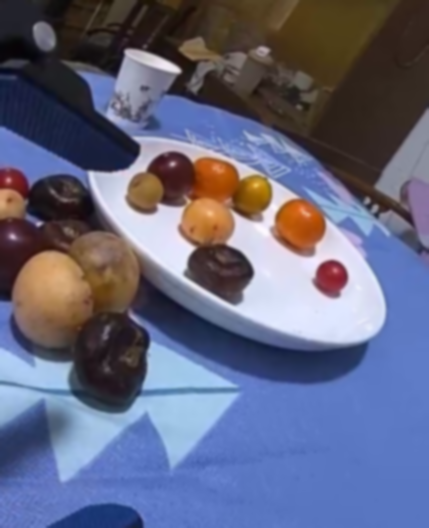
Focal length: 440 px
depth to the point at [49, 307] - 19 cm.
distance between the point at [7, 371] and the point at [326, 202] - 50 cm.
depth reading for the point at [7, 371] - 18 cm.
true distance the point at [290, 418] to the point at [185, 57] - 173 cm.
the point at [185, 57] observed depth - 168 cm.
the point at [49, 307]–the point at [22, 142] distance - 25 cm.
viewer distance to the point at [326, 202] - 59 cm.
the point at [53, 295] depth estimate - 19 cm.
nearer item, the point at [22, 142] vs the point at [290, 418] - The point at [290, 418].
